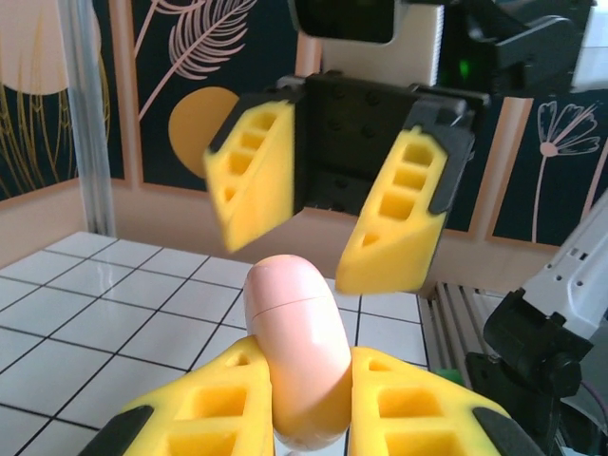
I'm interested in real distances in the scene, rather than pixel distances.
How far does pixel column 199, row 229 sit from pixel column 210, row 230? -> About 25 millimetres apart.
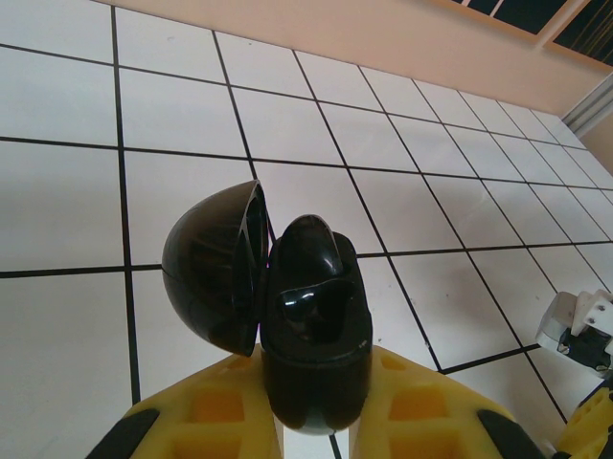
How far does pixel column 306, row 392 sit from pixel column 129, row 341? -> About 170 millimetres apart.
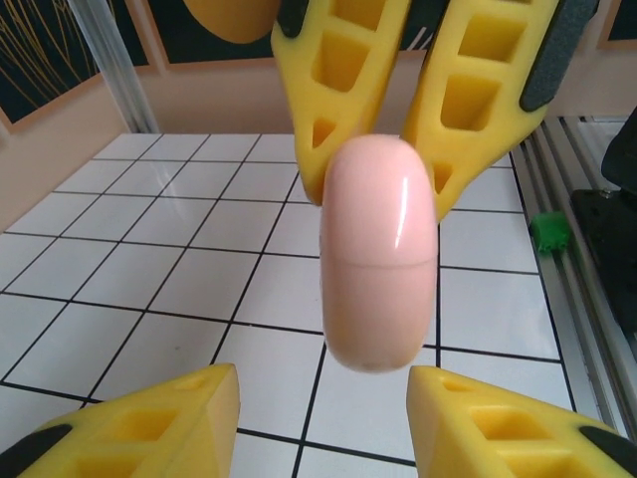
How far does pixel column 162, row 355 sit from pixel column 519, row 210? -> About 427 millimetres apart.
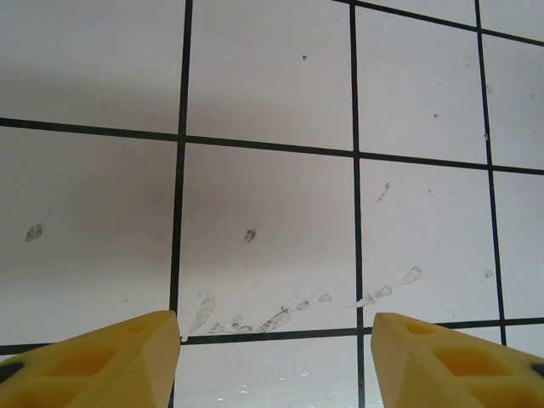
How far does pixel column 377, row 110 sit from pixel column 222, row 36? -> About 101 millimetres apart.
